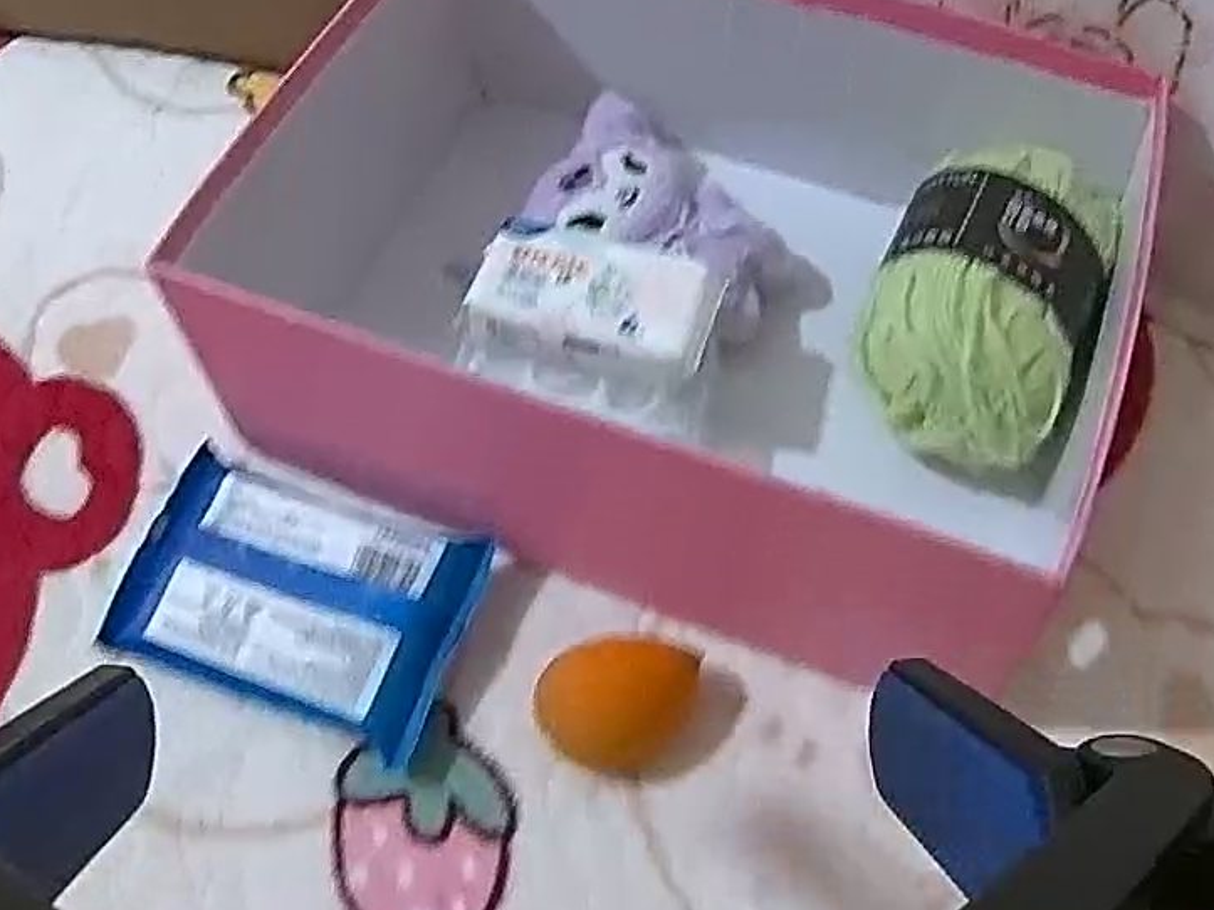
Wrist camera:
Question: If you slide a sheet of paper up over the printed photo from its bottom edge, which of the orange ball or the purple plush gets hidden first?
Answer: the orange ball

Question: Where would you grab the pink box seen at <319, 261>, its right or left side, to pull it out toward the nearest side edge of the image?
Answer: left

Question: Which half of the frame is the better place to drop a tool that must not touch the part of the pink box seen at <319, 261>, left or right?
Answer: right

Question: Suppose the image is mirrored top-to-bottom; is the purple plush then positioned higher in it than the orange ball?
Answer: no

